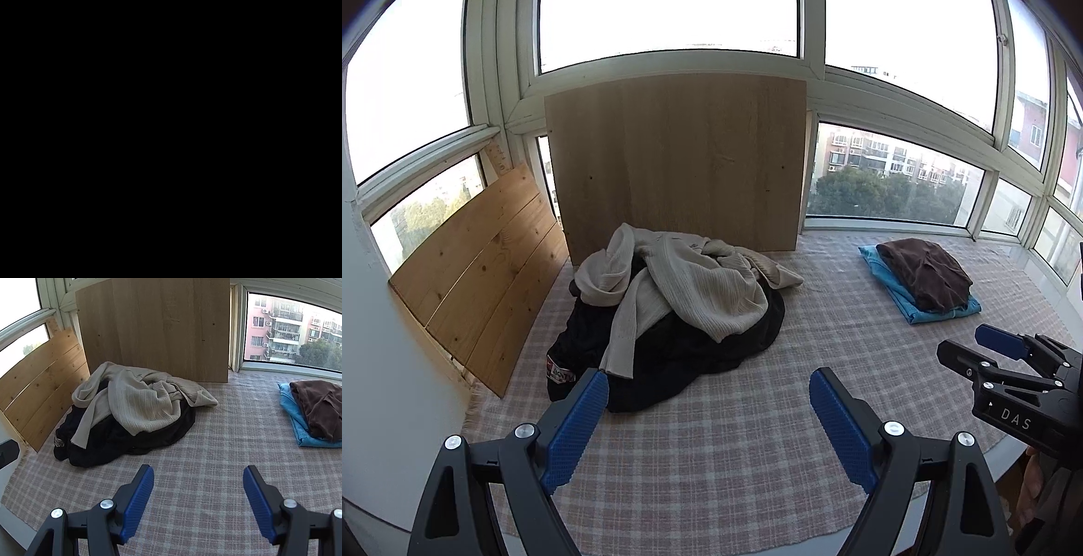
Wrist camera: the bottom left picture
> Say whether the spot at (x=209, y=389) is located less than 820 mm from the camera that shot this. (yes/no)
yes
> Relative to the camera, is the brown garment @ (x=327, y=406) nearer than the spot at (x=132, y=326)? (yes/no)
yes
> Find the real distance, not the image one, between the brown garment @ (x=327, y=406) and the black garment @ (x=126, y=439). Use mm.
536 mm
> Where along the depth axis is the spot at (x=225, y=426), counting from the camera in mm?
455 mm
> how far away is the spot at (x=109, y=406) from the camera in this shot
Use mm.
439 mm
> how far away is the cream knitted sweater @ (x=141, y=403) from the camera in this shot
Use mm.
432 mm
> Give me the range from the camera to the pale wooden board @ (x=156, y=326). Use mm.
540 mm
